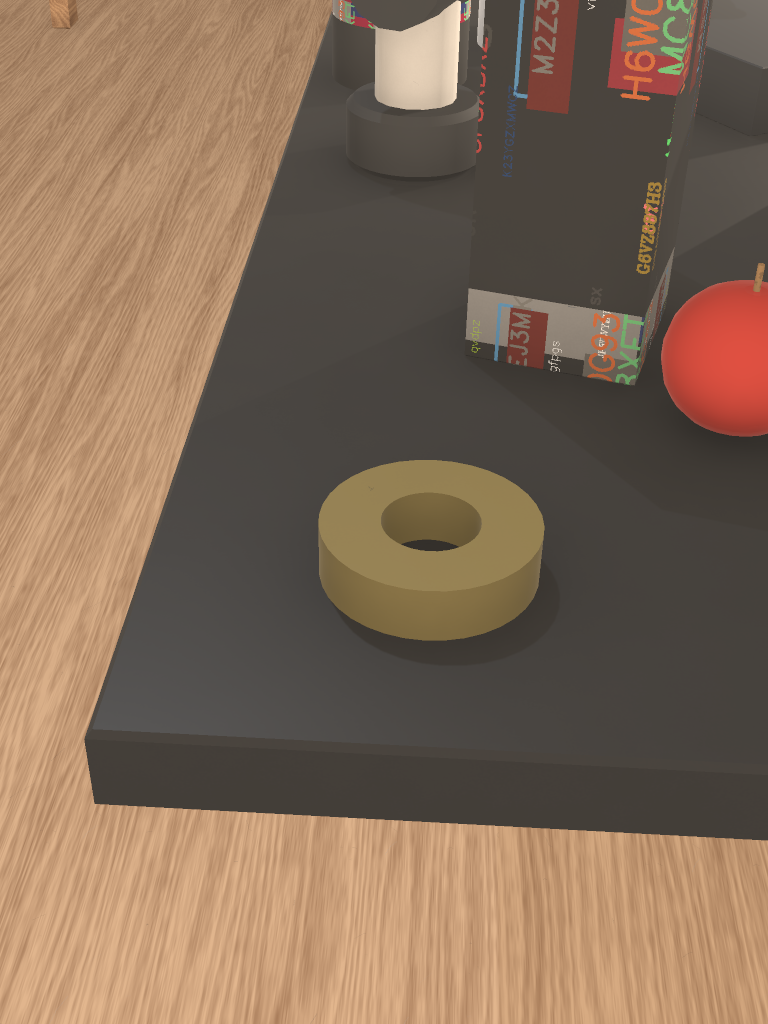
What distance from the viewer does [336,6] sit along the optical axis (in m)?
0.819

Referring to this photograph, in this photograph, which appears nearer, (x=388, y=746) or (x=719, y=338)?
(x=388, y=746)

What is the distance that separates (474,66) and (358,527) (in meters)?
0.561

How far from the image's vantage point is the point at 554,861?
1267 millimetres

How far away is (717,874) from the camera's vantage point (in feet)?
4.126

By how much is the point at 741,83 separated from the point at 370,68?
0.225 metres

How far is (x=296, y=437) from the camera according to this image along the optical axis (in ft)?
1.610

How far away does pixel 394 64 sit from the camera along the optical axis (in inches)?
26.97

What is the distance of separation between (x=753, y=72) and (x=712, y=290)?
0.338 metres

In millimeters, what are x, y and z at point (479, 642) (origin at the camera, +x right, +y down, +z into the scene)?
(29, 39, 397)

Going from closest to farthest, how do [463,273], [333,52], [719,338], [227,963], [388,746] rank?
[388,746] → [719,338] → [463,273] → [333,52] → [227,963]

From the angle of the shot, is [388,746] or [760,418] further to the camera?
[760,418]

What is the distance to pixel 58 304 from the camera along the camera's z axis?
2.229 meters

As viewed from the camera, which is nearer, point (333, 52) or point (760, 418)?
point (760, 418)

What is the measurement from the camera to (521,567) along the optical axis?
0.396 metres

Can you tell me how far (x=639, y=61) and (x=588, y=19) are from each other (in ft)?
0.075

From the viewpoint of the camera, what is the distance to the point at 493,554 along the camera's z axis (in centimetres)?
40.1

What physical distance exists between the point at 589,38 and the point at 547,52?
0.016m

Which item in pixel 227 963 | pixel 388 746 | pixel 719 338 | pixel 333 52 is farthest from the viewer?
pixel 227 963

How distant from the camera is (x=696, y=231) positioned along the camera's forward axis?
0.656m

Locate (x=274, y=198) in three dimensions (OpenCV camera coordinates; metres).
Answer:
(-0.057, -0.163, 0.682)

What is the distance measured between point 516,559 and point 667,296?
9.52 inches

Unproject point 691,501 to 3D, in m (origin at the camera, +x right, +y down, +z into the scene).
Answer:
(0.108, -0.004, 0.460)
